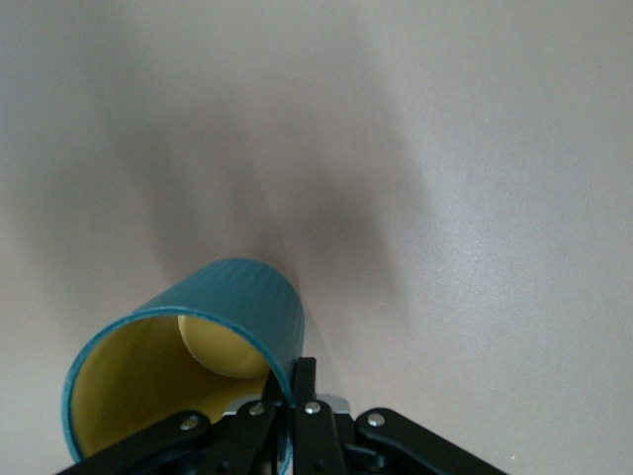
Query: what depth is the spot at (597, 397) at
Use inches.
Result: approximately 9 in
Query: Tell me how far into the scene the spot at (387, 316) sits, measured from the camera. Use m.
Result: approximately 0.23 m
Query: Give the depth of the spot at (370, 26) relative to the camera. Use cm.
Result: approximately 21 cm
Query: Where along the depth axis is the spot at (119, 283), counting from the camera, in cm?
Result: approximately 26 cm
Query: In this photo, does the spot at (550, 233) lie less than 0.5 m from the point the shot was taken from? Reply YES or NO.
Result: YES
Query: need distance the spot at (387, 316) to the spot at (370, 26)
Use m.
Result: approximately 0.17 m
